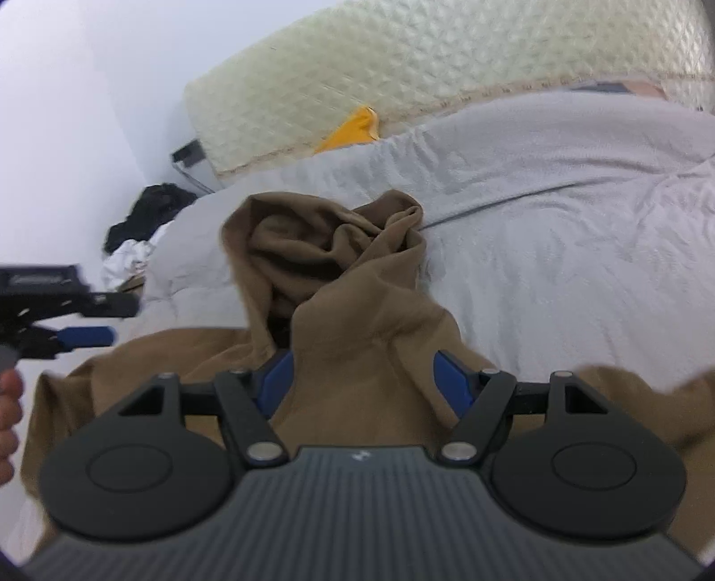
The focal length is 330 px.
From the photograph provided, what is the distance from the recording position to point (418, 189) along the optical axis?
56.4 cm

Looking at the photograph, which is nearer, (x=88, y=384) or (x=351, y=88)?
(x=88, y=384)

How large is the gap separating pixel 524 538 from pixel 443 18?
996mm

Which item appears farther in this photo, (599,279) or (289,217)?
(289,217)

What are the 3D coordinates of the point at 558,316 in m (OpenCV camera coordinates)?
(0.216, 0.039, 0.316)

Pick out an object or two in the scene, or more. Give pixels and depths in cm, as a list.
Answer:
- yellow cloth (353, 132): 82.0 cm
- quilted cream mattress (402, 76): 78.0 cm

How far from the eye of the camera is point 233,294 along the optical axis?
62.0cm

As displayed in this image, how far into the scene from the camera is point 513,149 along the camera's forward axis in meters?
0.499

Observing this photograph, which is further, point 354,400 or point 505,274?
point 505,274

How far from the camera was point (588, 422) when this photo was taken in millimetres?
56

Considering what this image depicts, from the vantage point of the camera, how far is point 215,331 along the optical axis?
47.2 centimetres

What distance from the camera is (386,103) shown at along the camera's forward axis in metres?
0.832

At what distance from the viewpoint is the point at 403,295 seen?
31.7 centimetres

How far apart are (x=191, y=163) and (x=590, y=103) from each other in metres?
1.350

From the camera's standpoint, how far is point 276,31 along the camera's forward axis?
0.760m

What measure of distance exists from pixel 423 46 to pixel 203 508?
38.41 inches

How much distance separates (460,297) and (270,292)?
23.9 centimetres

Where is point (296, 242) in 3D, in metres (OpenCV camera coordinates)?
(-0.084, -0.049, 0.412)
